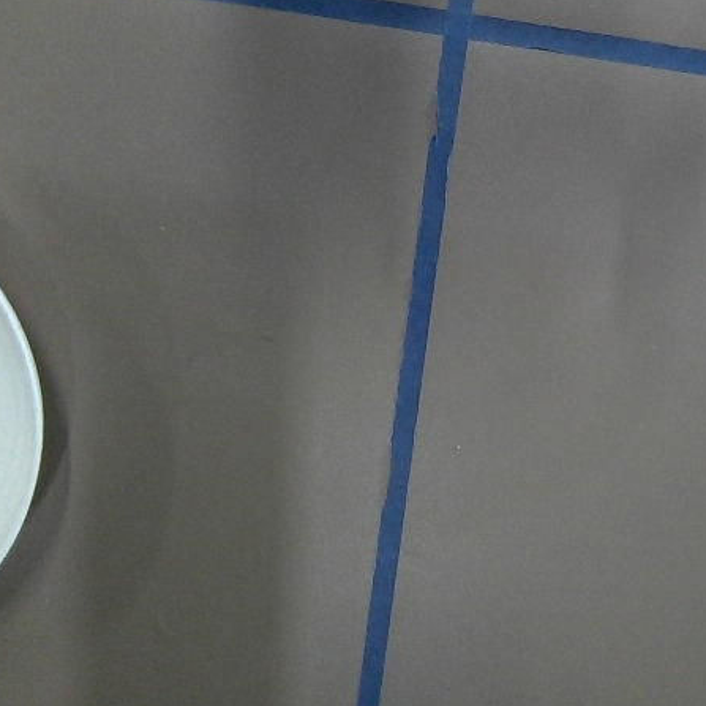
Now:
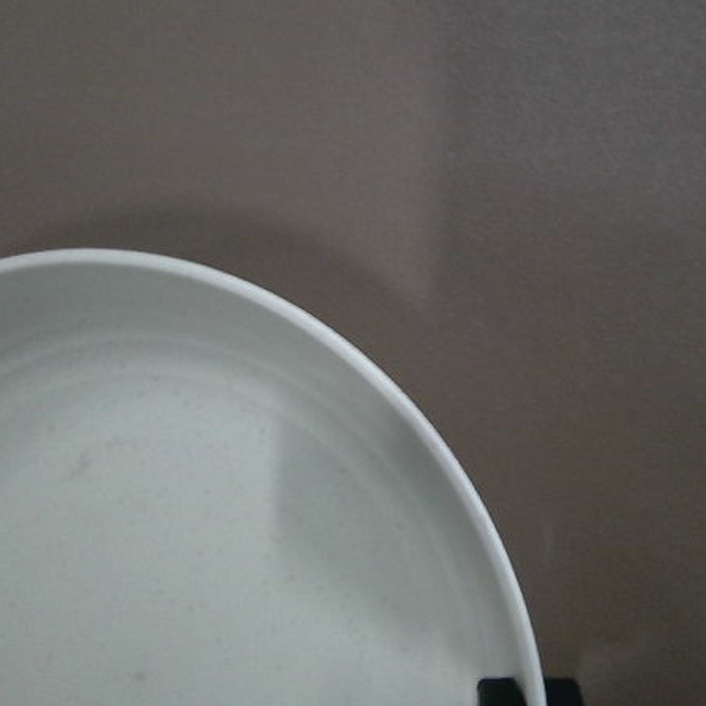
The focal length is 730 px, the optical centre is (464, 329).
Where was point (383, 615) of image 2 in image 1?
out of view
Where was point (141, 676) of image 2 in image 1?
out of view
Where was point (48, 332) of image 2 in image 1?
out of view
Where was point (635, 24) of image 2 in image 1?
[21, 59]
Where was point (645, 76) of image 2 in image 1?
[29, 91]
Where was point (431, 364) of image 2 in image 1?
out of view
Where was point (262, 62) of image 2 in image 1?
out of view
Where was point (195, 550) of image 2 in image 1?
out of view
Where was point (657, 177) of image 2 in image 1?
[41, 152]
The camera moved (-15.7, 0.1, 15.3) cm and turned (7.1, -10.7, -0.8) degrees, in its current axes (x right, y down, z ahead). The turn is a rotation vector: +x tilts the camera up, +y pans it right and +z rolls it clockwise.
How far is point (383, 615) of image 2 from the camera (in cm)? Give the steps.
Same point in image 1: out of view, so can't triangulate
Estimated depth: about 17.3 cm
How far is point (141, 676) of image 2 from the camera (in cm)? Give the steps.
Same point in image 1: out of view, so can't triangulate
Estimated depth: about 17.4 cm
